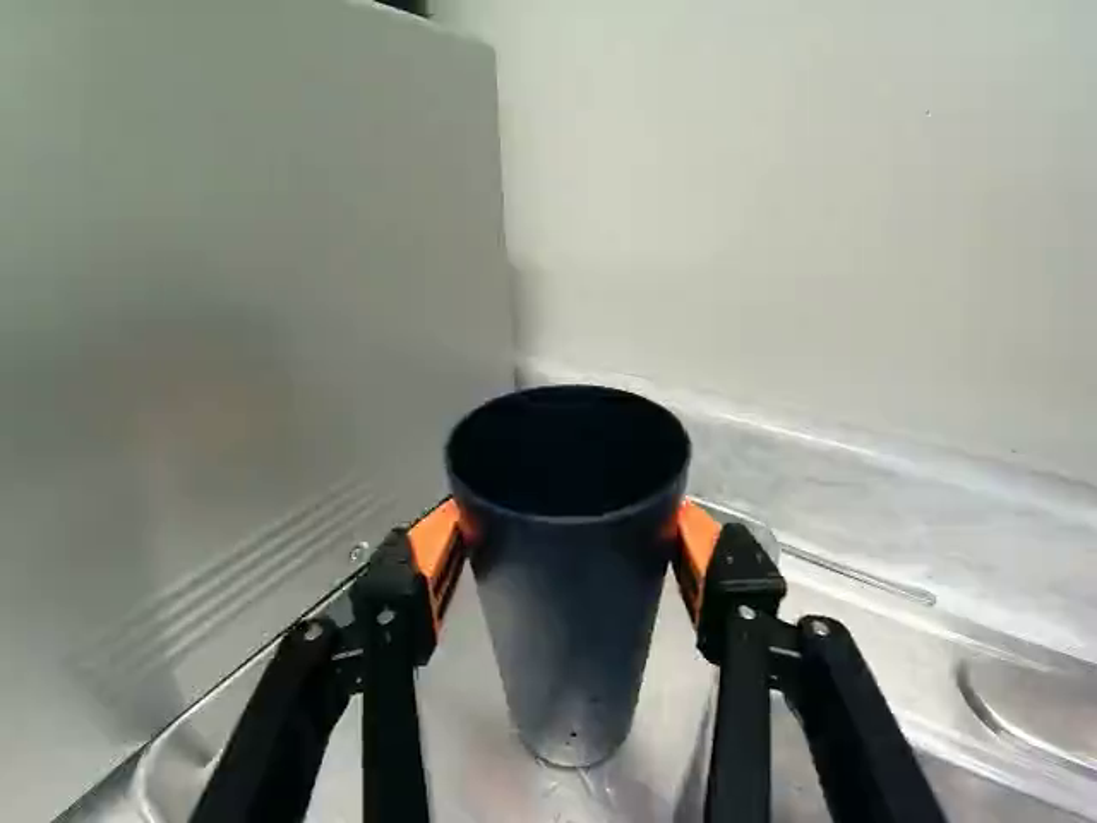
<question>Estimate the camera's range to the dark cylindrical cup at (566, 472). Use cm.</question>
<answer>18.5</answer>
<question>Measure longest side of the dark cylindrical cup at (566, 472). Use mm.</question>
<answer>148</answer>
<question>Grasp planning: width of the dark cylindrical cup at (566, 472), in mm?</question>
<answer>66</answer>
